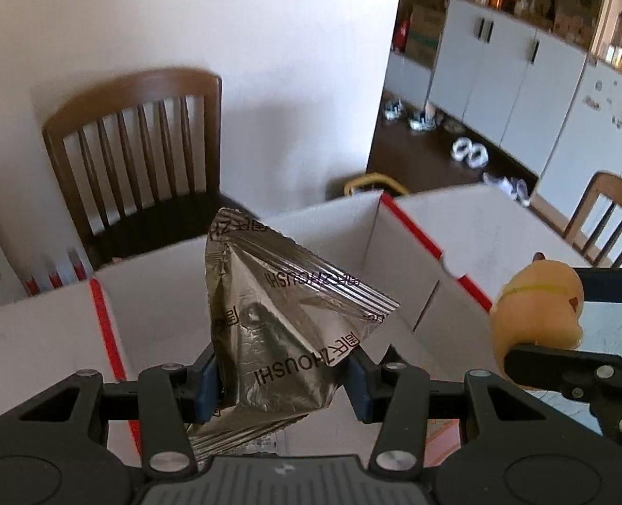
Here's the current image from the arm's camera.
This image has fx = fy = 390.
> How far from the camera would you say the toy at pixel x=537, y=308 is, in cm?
The camera is 14.2 cm from the toy at pixel x=537, y=308.
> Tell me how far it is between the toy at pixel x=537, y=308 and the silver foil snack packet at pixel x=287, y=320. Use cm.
Estimated: 10.5 cm.
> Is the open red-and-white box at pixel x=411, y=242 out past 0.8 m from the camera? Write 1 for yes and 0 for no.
0
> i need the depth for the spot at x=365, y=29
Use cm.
I'd say 103.2 cm.
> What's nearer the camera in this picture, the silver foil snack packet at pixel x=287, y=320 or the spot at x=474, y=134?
That's the silver foil snack packet at pixel x=287, y=320.
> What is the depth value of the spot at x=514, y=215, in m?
Depth: 0.576 m.
